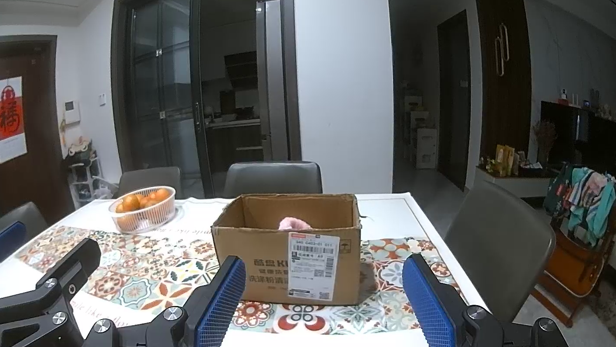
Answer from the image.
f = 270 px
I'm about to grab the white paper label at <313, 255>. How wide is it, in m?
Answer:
0.072 m.
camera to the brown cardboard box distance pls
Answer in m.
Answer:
0.380 m.
